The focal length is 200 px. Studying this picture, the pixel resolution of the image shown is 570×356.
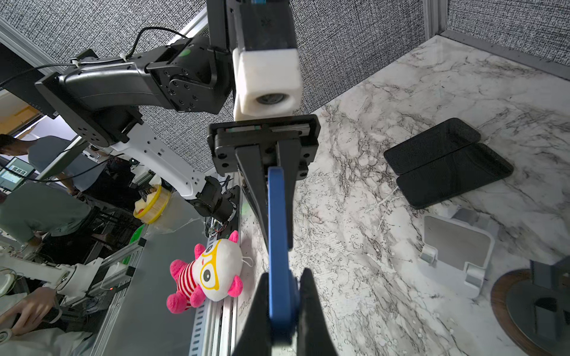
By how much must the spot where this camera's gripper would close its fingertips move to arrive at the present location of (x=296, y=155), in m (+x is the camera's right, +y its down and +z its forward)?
(0.017, -0.062, 0.069)

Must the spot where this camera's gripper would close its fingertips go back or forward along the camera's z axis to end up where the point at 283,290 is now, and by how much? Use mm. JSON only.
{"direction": "back", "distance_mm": 25}

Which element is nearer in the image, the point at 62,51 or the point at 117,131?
the point at 117,131

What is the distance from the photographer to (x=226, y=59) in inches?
8.41

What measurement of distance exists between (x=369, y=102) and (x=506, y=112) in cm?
27.0

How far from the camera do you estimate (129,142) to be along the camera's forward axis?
37.8 cm

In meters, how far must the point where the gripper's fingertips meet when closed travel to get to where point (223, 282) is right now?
0.381

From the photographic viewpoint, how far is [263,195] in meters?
0.152

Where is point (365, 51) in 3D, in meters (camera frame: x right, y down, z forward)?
(0.291, -0.366, 0.657)

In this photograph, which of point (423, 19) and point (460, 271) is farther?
point (423, 19)

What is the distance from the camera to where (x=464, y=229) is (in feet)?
0.731

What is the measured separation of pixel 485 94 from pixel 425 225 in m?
0.337

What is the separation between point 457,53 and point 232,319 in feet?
2.587

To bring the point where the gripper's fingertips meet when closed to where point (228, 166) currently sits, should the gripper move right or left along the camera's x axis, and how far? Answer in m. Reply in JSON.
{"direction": "left", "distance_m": 0.045}

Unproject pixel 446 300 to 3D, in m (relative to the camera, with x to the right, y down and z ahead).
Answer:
(0.229, 0.166, 0.270)

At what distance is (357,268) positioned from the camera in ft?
1.144

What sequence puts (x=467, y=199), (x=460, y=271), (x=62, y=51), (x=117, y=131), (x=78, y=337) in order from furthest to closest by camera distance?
1. (x=78, y=337)
2. (x=62, y=51)
3. (x=117, y=131)
4. (x=467, y=199)
5. (x=460, y=271)

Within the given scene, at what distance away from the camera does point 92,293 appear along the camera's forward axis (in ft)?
2.662

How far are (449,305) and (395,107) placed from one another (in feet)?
1.329

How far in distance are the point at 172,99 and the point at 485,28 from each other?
2.371 ft

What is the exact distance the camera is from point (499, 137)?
0.344m

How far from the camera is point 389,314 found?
0.959 ft

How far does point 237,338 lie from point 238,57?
1.552ft

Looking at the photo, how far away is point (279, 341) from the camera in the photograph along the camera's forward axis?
0.213 feet

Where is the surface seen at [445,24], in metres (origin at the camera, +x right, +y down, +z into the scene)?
(0.501, -0.404, 0.589)

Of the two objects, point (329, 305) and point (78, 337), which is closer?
point (329, 305)

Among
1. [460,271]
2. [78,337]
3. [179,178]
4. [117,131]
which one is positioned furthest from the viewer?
[78,337]
